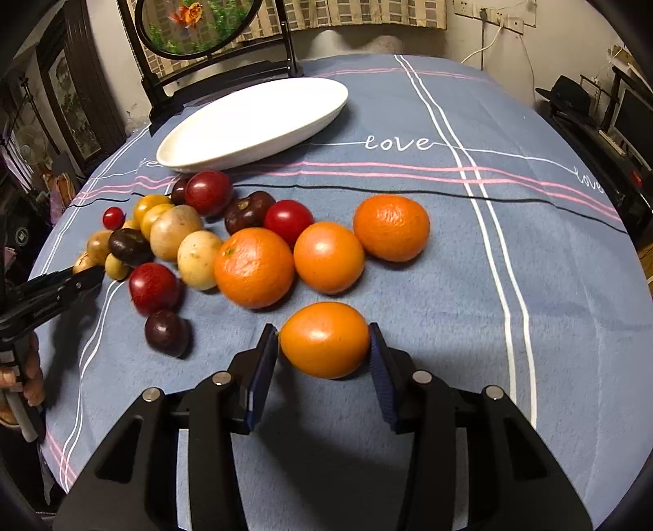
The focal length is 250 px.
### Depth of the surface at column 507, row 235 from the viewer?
About 140 mm

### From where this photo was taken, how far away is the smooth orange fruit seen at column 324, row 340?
About 97 mm

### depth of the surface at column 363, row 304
About 137 mm

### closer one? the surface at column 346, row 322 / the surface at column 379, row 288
The surface at column 346, row 322

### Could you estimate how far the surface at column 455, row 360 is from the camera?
About 109 mm

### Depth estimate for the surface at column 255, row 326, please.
About 137 mm

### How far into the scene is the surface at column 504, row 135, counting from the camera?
About 202 mm

